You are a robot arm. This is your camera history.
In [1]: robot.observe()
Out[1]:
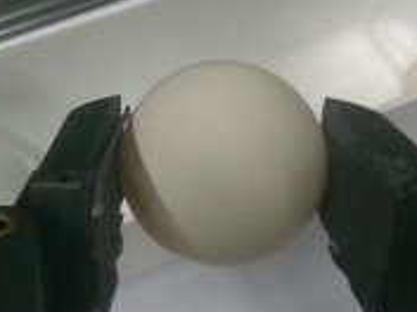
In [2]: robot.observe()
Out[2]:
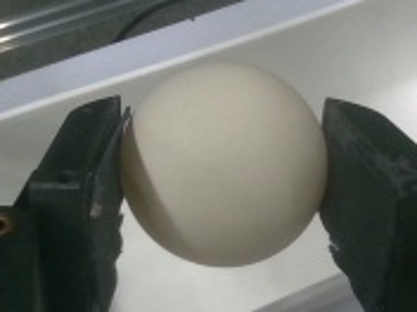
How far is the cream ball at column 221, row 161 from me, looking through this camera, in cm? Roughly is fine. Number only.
9
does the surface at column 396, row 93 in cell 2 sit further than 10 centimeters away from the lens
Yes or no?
yes
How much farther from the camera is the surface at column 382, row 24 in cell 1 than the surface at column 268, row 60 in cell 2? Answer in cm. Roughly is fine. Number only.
12
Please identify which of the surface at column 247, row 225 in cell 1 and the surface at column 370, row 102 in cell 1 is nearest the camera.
surface at column 247, row 225 in cell 1
